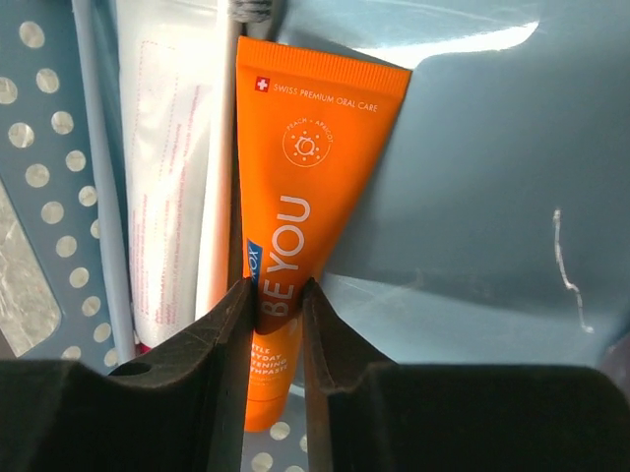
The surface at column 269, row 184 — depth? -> around 12.2 cm
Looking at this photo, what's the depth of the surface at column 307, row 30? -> around 11.9 cm
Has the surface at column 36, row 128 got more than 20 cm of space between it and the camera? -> nope
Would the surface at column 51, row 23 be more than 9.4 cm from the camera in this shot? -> yep
